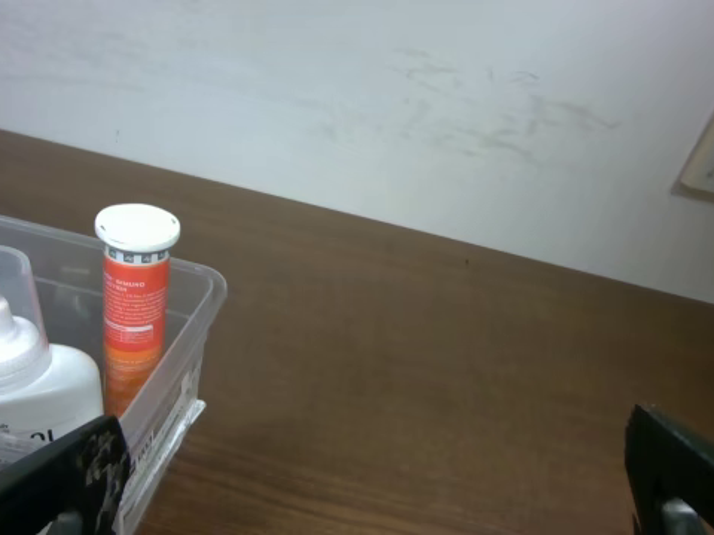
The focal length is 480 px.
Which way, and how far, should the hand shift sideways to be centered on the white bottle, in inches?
My estimate is 4.7 inches left.
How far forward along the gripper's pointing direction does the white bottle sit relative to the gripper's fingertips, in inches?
Estimated 2.4 inches.
